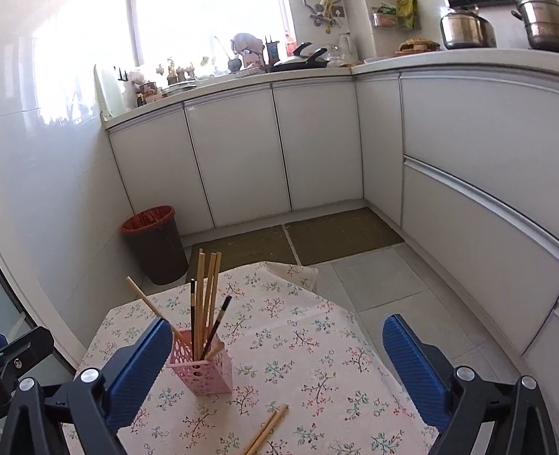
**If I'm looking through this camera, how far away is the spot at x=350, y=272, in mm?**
992 mm.

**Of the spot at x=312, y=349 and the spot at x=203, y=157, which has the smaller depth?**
The spot at x=312, y=349.

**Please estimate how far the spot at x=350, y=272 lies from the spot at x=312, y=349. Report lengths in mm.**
610 mm.

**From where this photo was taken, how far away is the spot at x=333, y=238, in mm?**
1233 mm.

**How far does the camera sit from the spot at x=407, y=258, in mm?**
1005 mm.

